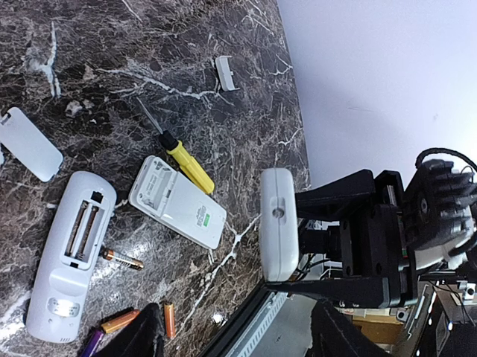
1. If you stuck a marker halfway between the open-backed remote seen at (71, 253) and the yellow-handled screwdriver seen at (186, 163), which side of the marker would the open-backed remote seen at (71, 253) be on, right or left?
left
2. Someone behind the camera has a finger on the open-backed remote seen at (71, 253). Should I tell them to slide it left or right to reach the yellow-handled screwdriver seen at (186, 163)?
right
